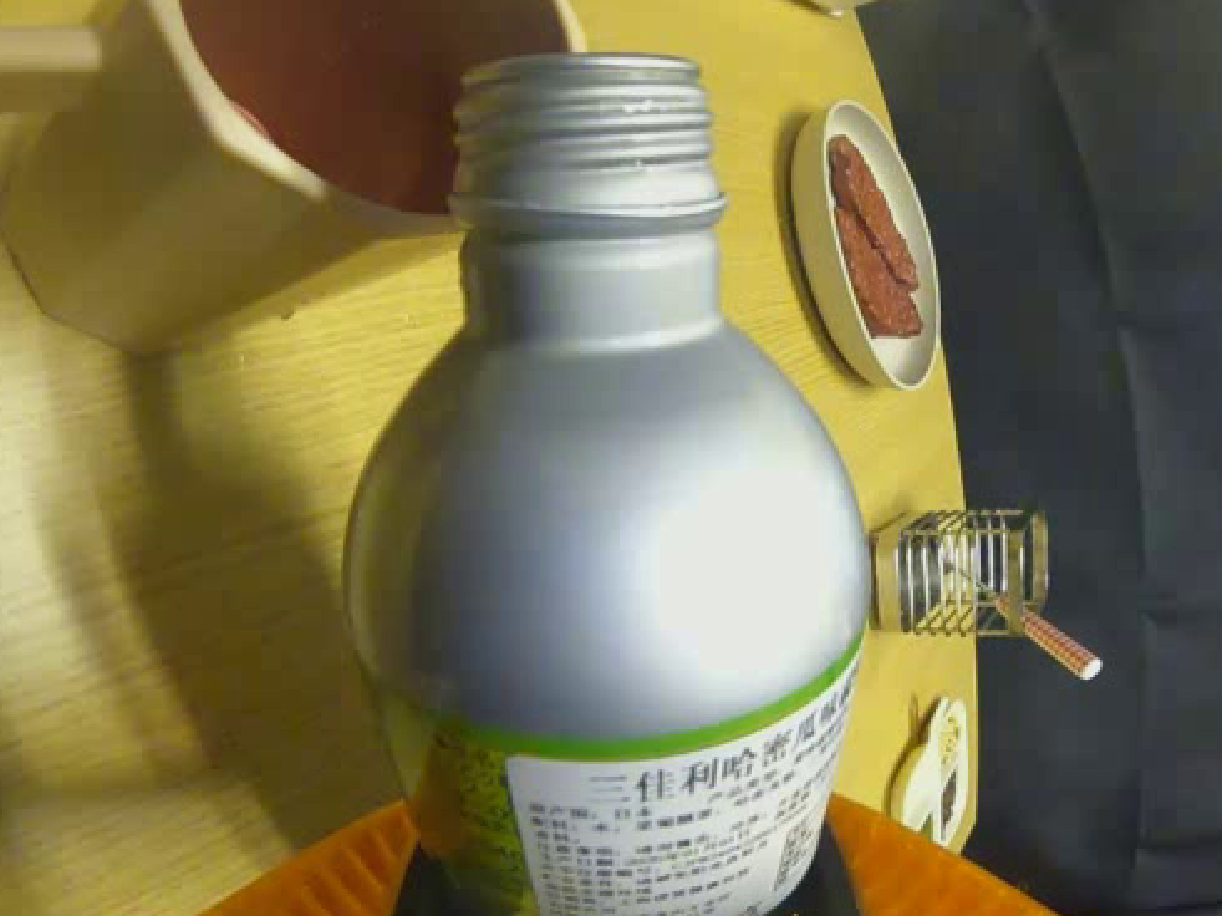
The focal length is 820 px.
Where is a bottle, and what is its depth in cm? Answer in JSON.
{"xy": [603, 546], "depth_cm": 7.4}
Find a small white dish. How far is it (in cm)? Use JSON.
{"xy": [847, 118], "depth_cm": 50.9}
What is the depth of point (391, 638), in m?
0.082
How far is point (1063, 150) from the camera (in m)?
0.651
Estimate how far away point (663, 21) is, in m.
0.367
